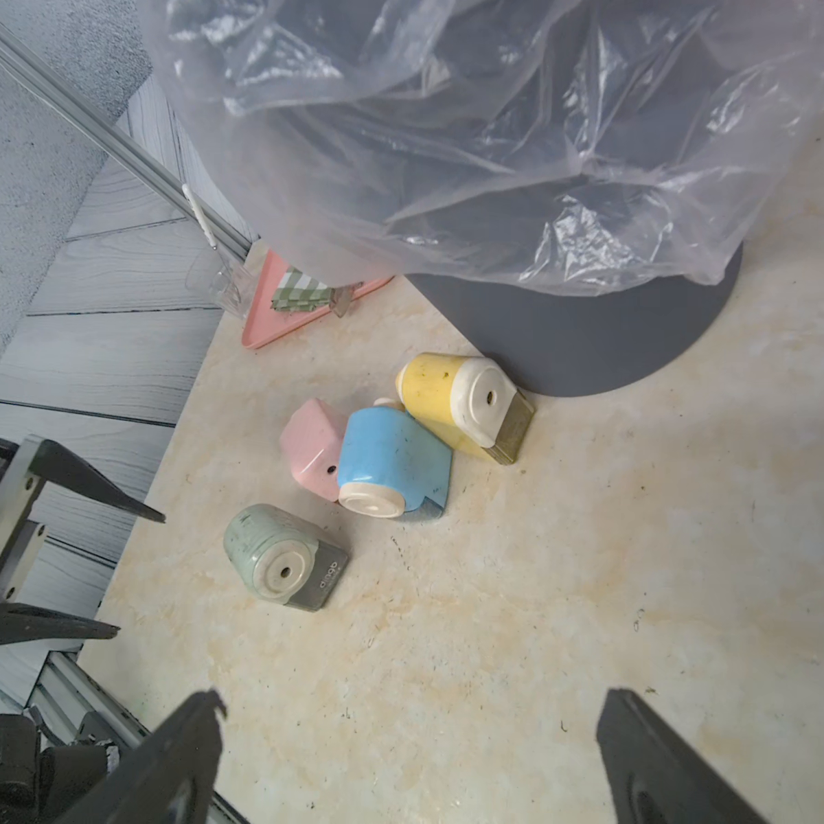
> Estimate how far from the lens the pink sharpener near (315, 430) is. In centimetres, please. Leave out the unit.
37.3
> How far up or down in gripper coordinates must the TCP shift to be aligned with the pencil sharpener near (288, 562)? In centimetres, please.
15.0 down
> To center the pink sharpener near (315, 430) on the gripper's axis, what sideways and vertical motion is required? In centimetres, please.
8.3 to the left, 7.4 down
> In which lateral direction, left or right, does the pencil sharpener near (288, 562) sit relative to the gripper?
left
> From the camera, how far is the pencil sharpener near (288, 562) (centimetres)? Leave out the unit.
35.5
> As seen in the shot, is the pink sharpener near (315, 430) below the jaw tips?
no
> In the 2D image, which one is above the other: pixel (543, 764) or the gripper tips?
the gripper tips
